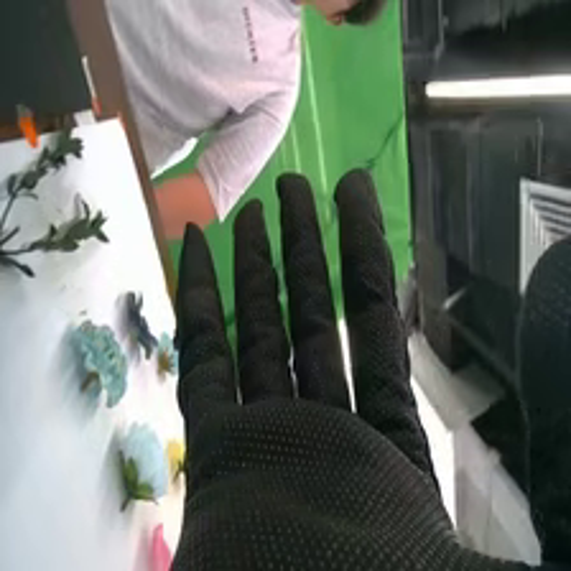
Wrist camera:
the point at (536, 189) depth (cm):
108.3
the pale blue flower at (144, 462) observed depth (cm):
24.5
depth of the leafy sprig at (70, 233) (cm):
23.8
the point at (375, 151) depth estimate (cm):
117.8
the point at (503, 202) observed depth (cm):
122.6
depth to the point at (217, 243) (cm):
114.2
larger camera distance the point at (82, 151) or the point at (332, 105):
point at (332, 105)
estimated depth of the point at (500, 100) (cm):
116.0
